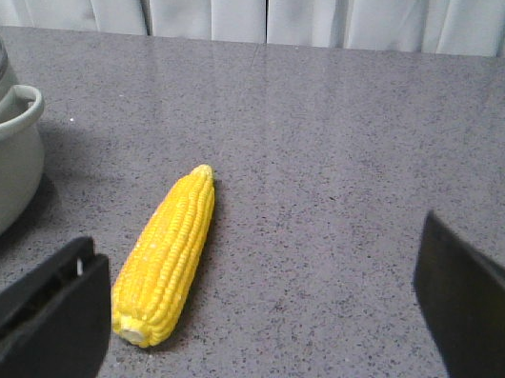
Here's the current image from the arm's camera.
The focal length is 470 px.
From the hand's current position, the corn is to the left.
